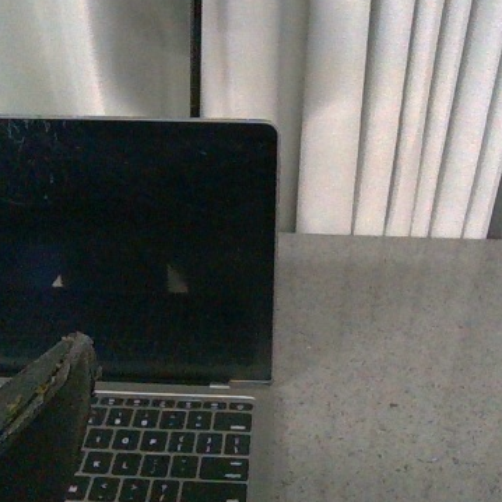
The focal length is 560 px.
| end effector centering move for the keyboard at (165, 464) | 74 millimetres to the left, 253 millimetres down. |
| measured depth of the keyboard | 369 millimetres. |
| the thin black pole side relative to gripper (left/right) | Left. |
| forward gripper travel left to the thin black pole | 428 millimetres. |
